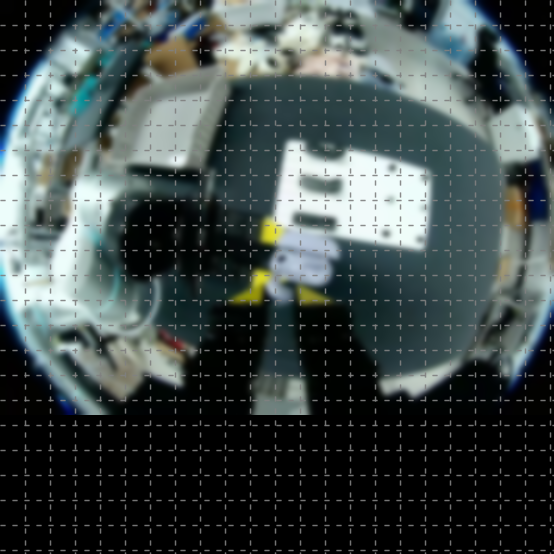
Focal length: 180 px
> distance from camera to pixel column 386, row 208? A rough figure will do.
29 centimeters
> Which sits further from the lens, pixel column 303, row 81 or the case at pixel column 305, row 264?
Pixel column 303, row 81
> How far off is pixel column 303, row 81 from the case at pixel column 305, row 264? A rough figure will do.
39 centimeters
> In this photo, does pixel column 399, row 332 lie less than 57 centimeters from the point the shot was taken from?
Yes
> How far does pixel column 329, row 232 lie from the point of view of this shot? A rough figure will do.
30 centimeters
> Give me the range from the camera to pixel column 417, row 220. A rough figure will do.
27 centimeters
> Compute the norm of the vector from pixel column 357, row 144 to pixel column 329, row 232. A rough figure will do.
17 centimeters
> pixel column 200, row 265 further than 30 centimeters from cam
No
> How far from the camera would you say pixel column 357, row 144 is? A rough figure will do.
30 centimeters
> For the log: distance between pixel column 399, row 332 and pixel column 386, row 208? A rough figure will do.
28 centimeters
